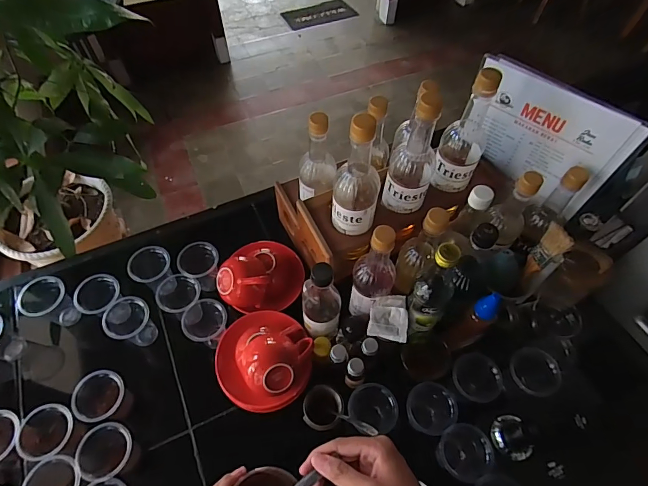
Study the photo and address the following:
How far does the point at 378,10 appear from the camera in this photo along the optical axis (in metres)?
2.548

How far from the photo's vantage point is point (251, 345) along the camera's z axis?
0.625 m

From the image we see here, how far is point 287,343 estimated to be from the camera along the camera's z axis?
2.054 ft

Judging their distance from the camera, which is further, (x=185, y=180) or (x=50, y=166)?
(x=185, y=180)

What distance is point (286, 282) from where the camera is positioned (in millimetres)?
753

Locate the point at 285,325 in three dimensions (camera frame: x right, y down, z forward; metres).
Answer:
(-0.066, 0.143, 0.671)

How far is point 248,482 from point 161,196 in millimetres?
1690

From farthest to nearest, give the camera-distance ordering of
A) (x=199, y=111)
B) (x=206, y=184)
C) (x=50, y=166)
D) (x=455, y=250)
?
1. (x=199, y=111)
2. (x=206, y=184)
3. (x=50, y=166)
4. (x=455, y=250)

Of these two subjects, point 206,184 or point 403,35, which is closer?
point 206,184

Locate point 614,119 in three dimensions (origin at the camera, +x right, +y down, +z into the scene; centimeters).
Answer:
(36.7, -15.6, 49.8)

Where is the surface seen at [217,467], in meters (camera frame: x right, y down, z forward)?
(-0.173, 0.363, 0.631)

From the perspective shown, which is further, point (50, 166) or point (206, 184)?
point (206, 184)

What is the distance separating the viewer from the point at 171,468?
78.2 centimetres

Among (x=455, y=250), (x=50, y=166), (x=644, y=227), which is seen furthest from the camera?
(x=50, y=166)

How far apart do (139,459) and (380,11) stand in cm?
273.9

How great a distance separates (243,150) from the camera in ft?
6.773

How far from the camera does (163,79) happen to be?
7.812 feet

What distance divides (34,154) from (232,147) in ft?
4.551

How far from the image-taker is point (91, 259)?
32.27 inches

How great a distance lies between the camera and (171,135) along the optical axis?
210.0cm

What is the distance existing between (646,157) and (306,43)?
7.175 feet

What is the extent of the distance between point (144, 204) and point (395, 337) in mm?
1678

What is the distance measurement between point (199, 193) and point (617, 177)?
64.97 inches
